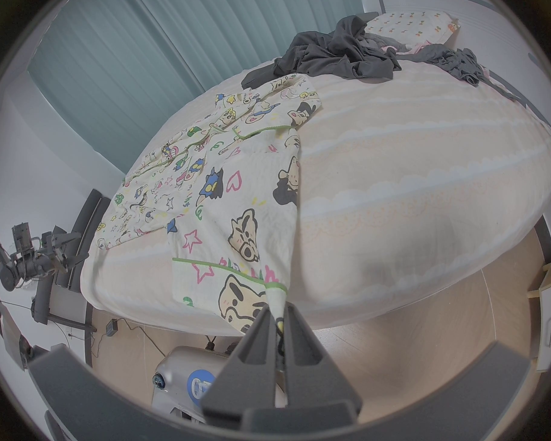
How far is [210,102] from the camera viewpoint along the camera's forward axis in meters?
0.559

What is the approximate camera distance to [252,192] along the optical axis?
130 mm

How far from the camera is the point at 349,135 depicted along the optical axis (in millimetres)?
148

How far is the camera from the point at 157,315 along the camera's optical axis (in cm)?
17.2

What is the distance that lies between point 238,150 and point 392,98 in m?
0.239

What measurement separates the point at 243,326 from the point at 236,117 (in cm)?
33.7

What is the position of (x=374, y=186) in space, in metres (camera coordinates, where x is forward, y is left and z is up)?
(0.112, -0.080, 0.028)

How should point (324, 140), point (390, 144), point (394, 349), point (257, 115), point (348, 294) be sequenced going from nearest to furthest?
point (348, 294)
point (390, 144)
point (324, 140)
point (257, 115)
point (394, 349)

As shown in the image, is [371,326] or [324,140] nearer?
[324,140]

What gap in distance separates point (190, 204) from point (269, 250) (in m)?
0.133

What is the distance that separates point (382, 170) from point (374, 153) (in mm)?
23

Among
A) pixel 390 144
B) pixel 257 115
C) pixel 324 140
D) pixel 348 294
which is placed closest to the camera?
pixel 348 294

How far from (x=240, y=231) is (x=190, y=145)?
299 millimetres

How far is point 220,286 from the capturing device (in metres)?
0.110

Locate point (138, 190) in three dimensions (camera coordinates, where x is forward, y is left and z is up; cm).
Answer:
(32.5, 36.2, 8.2)

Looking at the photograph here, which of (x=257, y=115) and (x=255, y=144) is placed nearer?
(x=255, y=144)

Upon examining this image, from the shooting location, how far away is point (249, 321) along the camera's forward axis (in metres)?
0.095

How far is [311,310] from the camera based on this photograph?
0.108m

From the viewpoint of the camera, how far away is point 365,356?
1.048ft

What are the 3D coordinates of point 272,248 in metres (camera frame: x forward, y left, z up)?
(0.095, 0.002, -0.017)

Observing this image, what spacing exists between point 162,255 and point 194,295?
0.085 metres

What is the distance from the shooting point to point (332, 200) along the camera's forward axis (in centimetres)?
12.0

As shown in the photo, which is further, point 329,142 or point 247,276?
point 329,142
